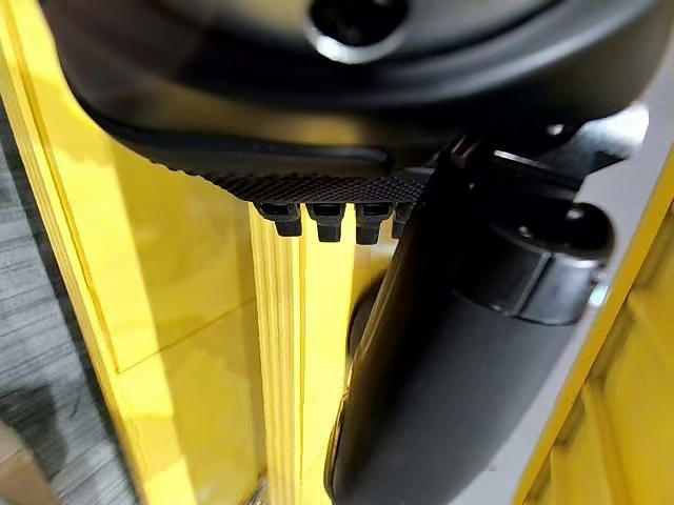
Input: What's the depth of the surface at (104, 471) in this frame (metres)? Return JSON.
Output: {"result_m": 0.824}
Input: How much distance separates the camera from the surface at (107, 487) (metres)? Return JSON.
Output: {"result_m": 0.843}
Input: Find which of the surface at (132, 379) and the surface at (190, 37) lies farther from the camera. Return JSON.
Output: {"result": "surface at (132, 379)"}
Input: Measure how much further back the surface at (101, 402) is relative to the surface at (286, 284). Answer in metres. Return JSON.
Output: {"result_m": 0.479}
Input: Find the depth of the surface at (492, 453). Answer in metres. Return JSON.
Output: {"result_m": 0.072}
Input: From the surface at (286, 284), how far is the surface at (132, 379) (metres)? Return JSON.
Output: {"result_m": 0.521}
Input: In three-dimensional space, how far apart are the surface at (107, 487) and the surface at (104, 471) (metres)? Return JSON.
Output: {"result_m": 0.058}
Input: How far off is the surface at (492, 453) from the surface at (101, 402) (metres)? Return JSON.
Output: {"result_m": 0.979}
